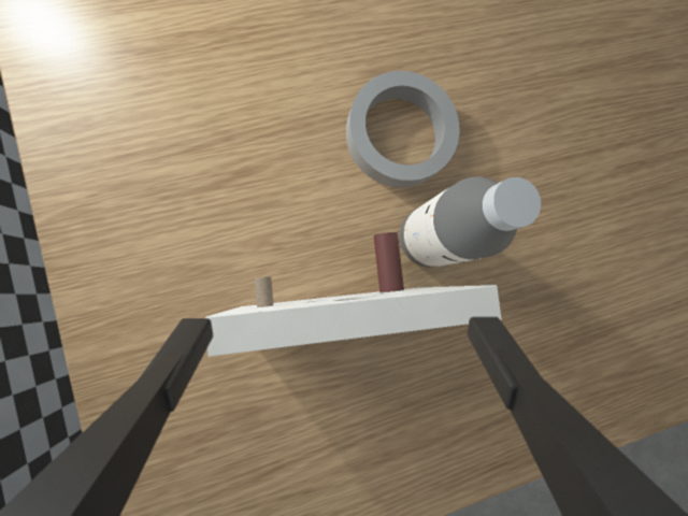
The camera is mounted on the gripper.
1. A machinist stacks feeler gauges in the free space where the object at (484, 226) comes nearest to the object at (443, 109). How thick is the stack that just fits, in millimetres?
23mm.
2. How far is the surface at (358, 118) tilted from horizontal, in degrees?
0 degrees.
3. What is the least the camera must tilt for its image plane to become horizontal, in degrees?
9 degrees.
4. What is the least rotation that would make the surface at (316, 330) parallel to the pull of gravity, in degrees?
90 degrees.
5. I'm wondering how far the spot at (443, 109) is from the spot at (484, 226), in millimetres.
166mm.
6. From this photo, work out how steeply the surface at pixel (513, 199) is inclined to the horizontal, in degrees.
0 degrees.
